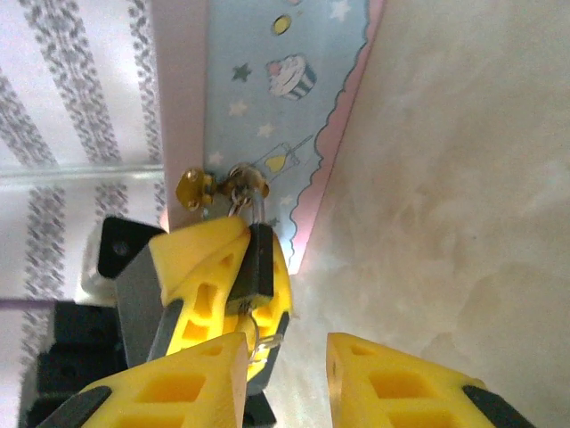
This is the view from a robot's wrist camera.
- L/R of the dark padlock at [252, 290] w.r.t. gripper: left
